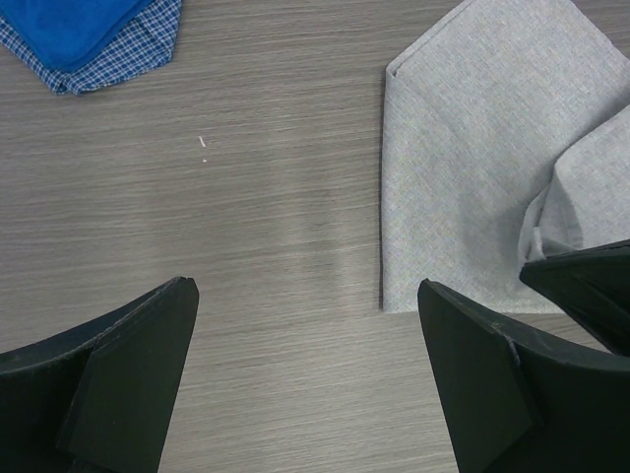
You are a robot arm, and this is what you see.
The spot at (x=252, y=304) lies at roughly 34 cm from the camera.
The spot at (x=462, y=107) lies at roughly 36 cm from the camera.
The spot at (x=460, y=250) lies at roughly 35 cm from the camera.
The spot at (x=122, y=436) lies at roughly 9 cm from the camera.
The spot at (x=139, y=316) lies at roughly 10 cm from the camera.
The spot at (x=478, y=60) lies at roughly 36 cm from the camera.
